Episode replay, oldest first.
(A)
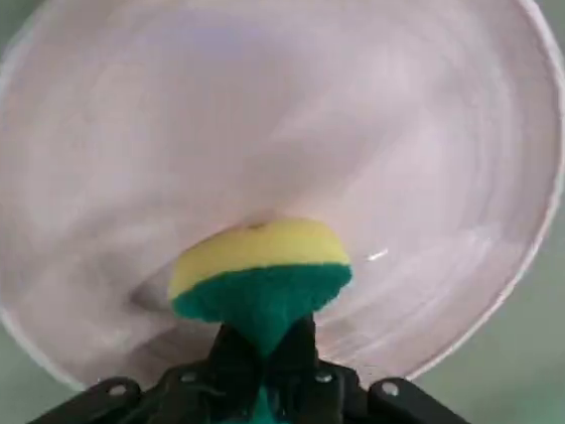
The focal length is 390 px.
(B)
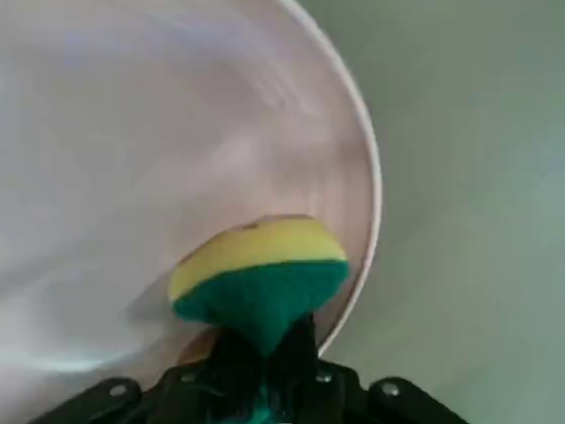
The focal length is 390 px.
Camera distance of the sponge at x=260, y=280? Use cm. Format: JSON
{"value_cm": 13.4}
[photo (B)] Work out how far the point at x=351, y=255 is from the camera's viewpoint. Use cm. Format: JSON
{"value_cm": 15.6}
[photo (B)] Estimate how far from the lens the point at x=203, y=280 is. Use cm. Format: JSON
{"value_cm": 13.9}
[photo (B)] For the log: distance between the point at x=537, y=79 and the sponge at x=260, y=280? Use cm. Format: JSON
{"value_cm": 16.1}
